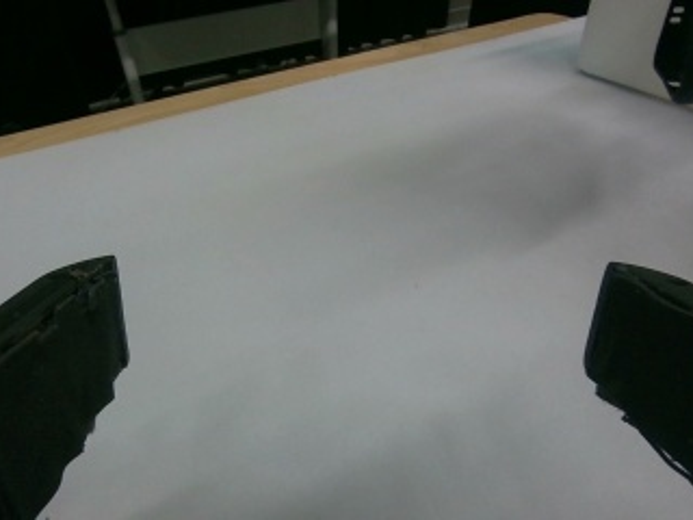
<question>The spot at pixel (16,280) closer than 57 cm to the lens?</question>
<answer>Yes</answer>
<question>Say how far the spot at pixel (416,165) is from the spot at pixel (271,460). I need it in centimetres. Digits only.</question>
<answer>21.3</answer>
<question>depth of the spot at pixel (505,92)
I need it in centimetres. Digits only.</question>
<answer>40.4</answer>
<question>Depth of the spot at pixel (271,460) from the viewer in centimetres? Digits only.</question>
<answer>16.0</answer>
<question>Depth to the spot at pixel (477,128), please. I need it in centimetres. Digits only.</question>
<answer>35.3</answer>
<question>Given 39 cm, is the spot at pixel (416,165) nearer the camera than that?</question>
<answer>Yes</answer>
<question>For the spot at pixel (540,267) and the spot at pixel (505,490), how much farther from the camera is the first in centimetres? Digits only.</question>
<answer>8.2</answer>
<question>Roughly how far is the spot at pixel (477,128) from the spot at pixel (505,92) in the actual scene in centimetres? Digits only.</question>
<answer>7.7</answer>
